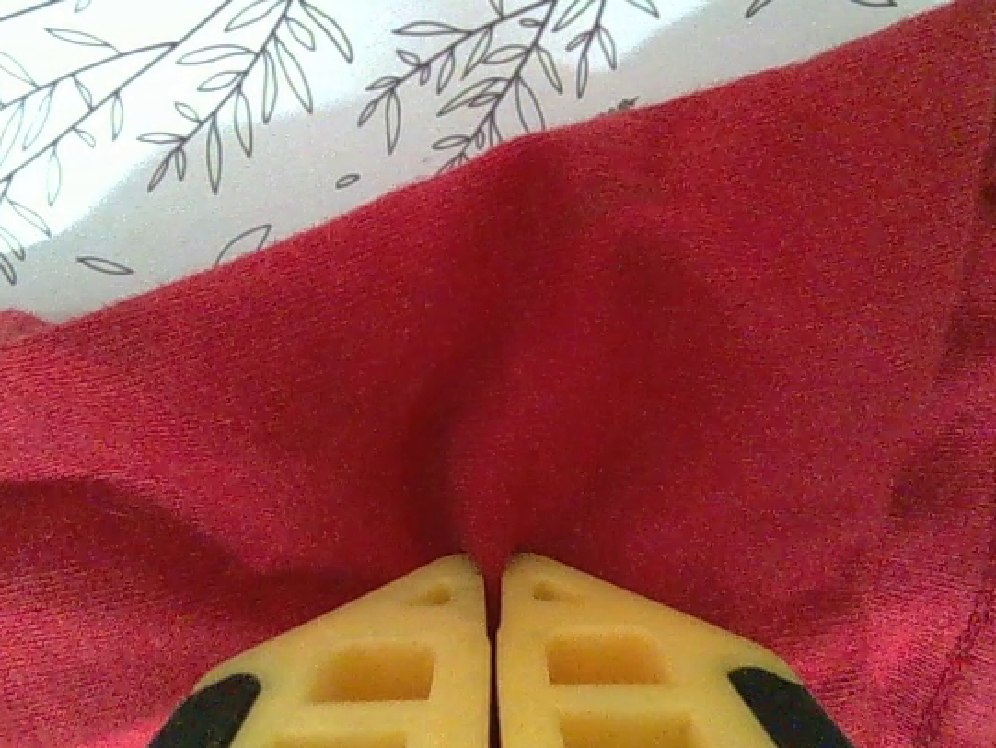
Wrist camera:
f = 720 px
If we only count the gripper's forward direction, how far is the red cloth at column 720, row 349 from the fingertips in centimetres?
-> 0.9 cm.
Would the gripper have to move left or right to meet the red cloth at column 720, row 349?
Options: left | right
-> right
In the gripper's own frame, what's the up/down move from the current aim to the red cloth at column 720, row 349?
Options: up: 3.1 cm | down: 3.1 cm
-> up: 3.1 cm
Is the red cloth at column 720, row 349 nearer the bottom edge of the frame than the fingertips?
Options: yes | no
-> no
